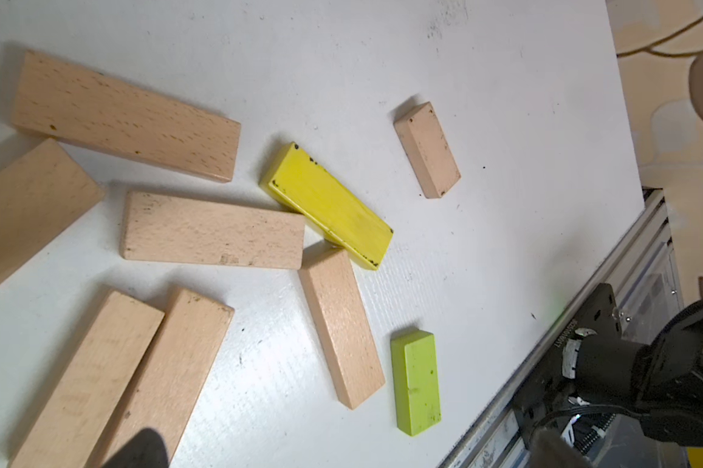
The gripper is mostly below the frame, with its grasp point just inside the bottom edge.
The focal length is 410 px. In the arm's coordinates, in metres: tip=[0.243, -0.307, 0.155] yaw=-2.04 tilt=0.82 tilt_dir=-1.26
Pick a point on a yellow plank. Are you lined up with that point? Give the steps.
Yellow plank: at (296, 181)
Spot straight below the gripper: (194, 351)
Offset right in the picture: about 0.051 m
Offset up in the picture: about 0.080 m
Picture right, in the arm's axes = (cos(yaw), sin(yaw)) = (cos(-2.04), sin(-2.04)) = (-0.452, -0.892)
Picture up, in the arm's axes = (-sin(yaw), cos(yaw)) = (0.892, -0.452)
Move = offset right * picture right + offset up * picture up = 0.051 * (-0.452, -0.892) + 0.080 * (0.892, -0.452) = (0.048, -0.082) m
Target = tip + move = (0.243, -0.307) + (0.048, -0.082) = (0.291, -0.389) m
Length of the move = sqrt(0.048^2 + (-0.082)^2) = 0.095 m
Lined up (within 0.02 m)? 0.095 >= 0.02, so no
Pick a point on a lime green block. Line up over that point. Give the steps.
Lime green block: at (413, 350)
Spot straight below the gripper: (194, 351)
Offset right in the picture: about 0.143 m
Offset up in the picture: about -0.018 m
Picture right, in the arm's axes = (cos(yaw), sin(yaw)) = (cos(-2.04), sin(-2.04)) = (-0.452, -0.892)
Picture up, in the arm's axes = (-sin(yaw), cos(yaw)) = (0.892, -0.452)
Move = offset right * picture right + offset up * picture up = 0.143 * (-0.452, -0.892) + (-0.018) * (0.892, -0.452) = (-0.081, -0.119) m
Target = tip + move = (0.243, -0.307) + (-0.081, -0.119) = (0.162, -0.426) m
Length of the move = sqrt((-0.081)^2 + (-0.119)^2) = 0.144 m
Lined up to begin with (within 0.02 m)? 0.144 >= 0.02, so no
